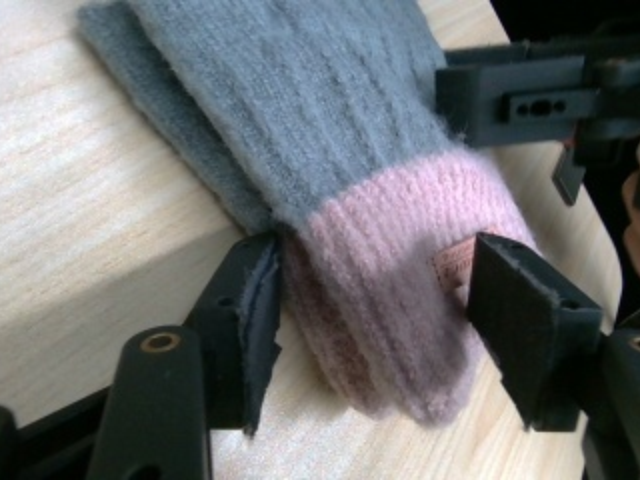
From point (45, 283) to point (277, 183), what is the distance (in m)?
0.050

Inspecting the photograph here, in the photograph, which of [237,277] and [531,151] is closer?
[237,277]

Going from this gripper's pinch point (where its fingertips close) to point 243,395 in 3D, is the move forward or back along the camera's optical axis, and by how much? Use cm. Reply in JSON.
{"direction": "back", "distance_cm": 4.4}

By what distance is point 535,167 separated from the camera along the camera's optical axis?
22.6 cm

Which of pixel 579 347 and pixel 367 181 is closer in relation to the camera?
pixel 579 347

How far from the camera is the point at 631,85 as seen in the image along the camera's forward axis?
4.30 inches

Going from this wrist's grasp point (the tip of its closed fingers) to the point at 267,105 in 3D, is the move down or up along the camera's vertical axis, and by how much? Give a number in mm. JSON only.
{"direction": "up", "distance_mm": 39}

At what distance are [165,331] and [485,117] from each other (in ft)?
0.343

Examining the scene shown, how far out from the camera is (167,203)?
3.96 inches

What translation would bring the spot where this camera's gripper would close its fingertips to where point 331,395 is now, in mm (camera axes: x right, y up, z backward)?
(-11, -33, -1)

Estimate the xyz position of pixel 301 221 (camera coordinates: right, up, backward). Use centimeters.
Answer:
(-0.4, 0.4, -10.0)

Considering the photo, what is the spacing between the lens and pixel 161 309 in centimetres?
9.4

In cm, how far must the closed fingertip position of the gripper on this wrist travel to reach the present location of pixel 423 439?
5.8

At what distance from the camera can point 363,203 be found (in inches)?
4.16

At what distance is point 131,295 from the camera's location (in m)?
0.091

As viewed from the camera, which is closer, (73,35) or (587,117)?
(73,35)

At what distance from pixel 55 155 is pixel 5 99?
0.013m

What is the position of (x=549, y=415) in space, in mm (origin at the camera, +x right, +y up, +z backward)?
(40, -30, -73)

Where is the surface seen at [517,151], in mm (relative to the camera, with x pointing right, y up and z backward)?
(101, 45, -217)

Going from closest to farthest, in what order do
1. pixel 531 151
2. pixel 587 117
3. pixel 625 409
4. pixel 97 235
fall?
pixel 625 409 → pixel 97 235 → pixel 587 117 → pixel 531 151

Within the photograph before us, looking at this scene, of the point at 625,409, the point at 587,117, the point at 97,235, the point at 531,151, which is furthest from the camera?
the point at 531,151

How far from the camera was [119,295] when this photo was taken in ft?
0.295

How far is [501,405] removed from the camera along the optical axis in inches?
6.23

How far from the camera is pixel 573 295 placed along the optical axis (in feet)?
0.228

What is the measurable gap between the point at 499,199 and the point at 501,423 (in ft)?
0.279

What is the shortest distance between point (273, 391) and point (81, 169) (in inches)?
2.56

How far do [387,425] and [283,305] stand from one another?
4.8cm
